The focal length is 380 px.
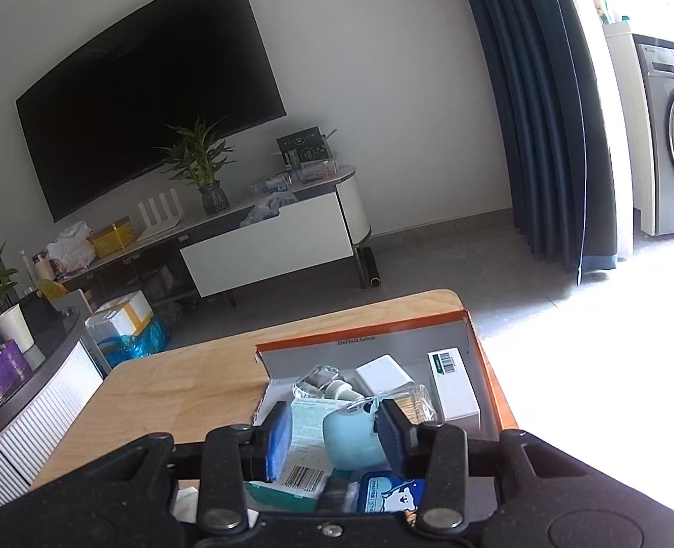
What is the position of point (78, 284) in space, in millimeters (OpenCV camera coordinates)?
(-1147, 12, 1398)

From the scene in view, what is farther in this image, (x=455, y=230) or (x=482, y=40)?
(x=455, y=230)

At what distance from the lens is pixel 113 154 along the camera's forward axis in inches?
57.70

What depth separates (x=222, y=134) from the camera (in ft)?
4.768

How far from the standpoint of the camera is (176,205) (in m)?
1.582

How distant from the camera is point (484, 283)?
1.228 m

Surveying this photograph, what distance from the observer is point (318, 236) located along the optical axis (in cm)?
124.5

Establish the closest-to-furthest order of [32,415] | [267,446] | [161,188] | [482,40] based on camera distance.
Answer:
[267,446], [32,415], [482,40], [161,188]

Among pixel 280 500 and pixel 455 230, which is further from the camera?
pixel 455 230

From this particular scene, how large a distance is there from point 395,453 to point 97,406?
1.779 feet

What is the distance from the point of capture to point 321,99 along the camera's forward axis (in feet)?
4.731

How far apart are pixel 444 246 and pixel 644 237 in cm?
90.4

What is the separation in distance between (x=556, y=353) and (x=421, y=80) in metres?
1.159

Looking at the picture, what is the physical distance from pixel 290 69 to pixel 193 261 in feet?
2.849

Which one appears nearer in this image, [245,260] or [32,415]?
[32,415]

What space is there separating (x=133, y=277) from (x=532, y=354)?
1475mm

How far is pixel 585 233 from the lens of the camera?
3.272 ft

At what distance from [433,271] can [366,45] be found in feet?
3.154

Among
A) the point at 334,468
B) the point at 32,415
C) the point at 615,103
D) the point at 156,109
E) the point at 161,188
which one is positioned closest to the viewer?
the point at 334,468

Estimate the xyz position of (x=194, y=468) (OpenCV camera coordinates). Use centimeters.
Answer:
(-3.5, 4.7, 7.9)

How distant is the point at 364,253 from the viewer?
1619 millimetres

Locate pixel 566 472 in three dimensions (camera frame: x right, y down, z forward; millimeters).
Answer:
(52, 43, 65)

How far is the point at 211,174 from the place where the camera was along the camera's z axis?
1.390 metres
